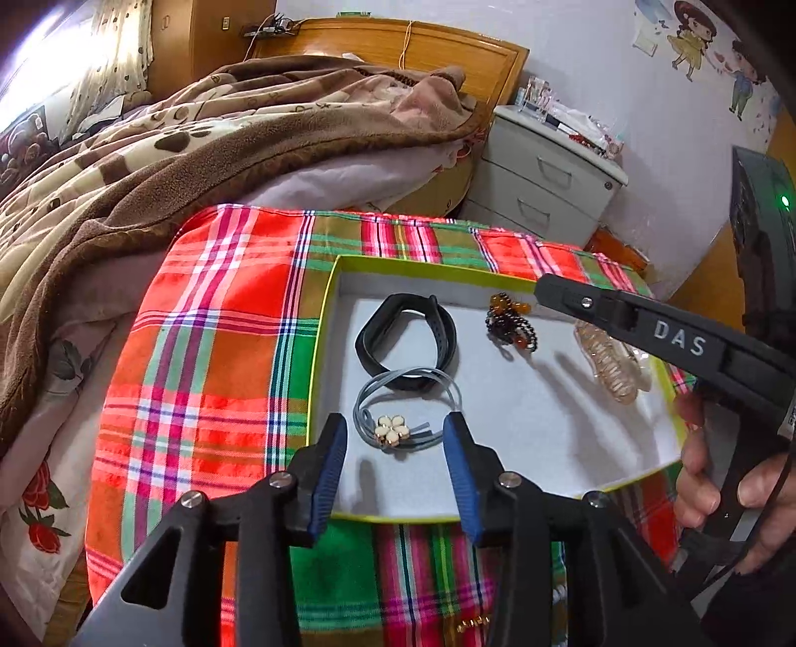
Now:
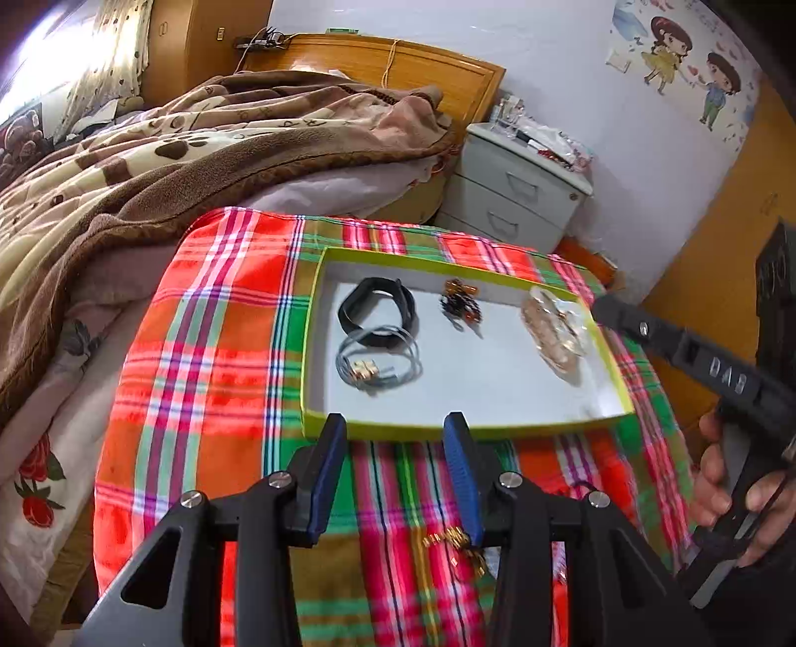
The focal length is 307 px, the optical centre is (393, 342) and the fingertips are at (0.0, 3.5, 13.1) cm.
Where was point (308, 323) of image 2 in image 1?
[316, 358]
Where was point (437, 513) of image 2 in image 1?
[474, 597]
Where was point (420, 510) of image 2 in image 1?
[456, 595]
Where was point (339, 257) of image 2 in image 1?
[357, 266]
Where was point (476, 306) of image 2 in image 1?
[530, 329]
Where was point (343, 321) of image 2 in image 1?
[362, 356]
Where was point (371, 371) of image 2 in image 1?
[400, 433]
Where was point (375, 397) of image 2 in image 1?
[405, 460]
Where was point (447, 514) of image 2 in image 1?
[485, 596]
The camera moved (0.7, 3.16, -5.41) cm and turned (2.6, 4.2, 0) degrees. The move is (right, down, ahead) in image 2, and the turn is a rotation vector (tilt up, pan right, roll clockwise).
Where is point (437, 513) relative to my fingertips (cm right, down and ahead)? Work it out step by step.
Match in image 1: (474, 597)
Lens distortion: too large to triangulate
Depth: about 16.2 cm
Right of the camera: about 2.6 cm
Down from the camera: about 10.3 cm
From the fingertips = (right, down, depth) - fingertips = (2.6, 10.3, 16.2) - (0.0, 3.5, 13.1) = (2.6, 6.8, 3.1) cm
Would the fingertips close on that exact spot? no
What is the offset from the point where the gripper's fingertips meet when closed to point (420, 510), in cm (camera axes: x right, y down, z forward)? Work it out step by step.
Match in image 1: (456, 595)
Lens distortion: too large to triangulate
Depth: about 16.2 cm
Right of the camera: about 1.6 cm
Down from the camera: about 10.0 cm
From the fingertips = (right, down, depth) - fingertips = (1.6, 10.0, 16.2) - (0.0, 3.5, 13.1) = (1.6, 6.5, 3.1) cm
Would the fingertips close on that exact spot? no
